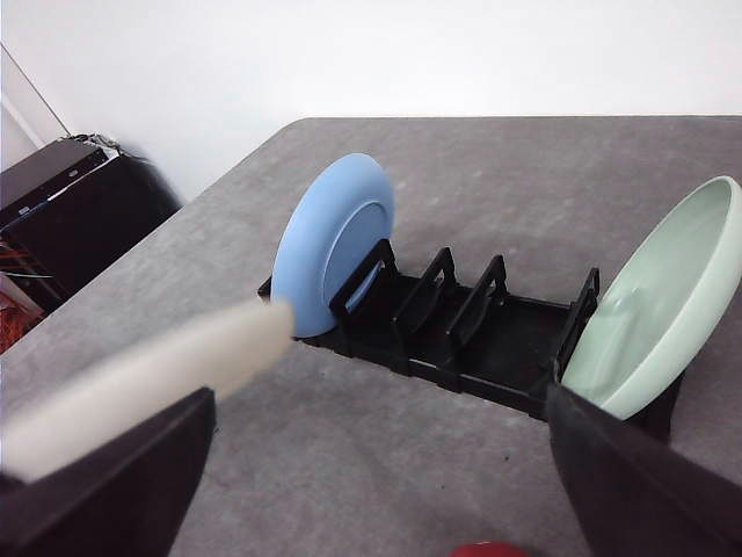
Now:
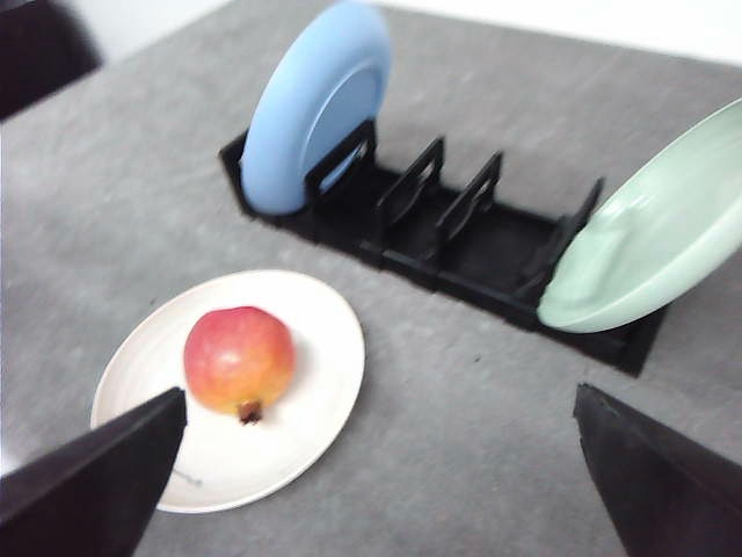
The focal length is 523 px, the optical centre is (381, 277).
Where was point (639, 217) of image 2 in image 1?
[643, 296]
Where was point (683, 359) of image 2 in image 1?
[710, 435]
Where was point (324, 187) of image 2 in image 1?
[351, 305]
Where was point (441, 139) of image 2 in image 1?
[447, 248]
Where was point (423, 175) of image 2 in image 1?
[437, 282]
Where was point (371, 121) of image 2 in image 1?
[386, 239]
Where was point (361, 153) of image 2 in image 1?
[382, 267]
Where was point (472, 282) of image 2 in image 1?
[492, 380]
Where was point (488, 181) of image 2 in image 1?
[494, 282]
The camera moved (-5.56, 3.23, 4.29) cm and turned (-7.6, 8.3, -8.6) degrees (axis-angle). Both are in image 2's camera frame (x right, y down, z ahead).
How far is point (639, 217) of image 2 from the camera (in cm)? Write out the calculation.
Same point in image 1: (643, 296)
Lens distortion: small
Corrected for the turn = (643, 296) rotated by (7.6, -8.3, 8.6) degrees = (554, 259)
Disparity in x = 554 - 639 = -85 px
Pixels from centre = 554 - 381 = 173 px
Depth = (focal length × move right - pixels from centre × move ahead) / disparity = (523 × (-5.56) - 173 × 4.29) / (-85) = (-2907.88 - 742.17) / (-85) = -3650.05 / (-85) = 42.9 cm
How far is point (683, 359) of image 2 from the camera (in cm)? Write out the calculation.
Same point in image 1: (710, 435)
Lens distortion: small
Corrected for the turn = (710, 435) rotated by (7.6, -8.3, 8.6) degrees = (585, 390)
Disparity in x = 585 - 683 = -98 px
Pixels from centre = 585 - 381 = 204 px
Depth = (focal length × move right - pixels from centre × move ahead) / disparity = (523 × (-5.56) - 204 × 4.29) / (-98) = (-2907.88 - 875.16) / (-98) = -3783.04 / (-98) = 38.6 cm
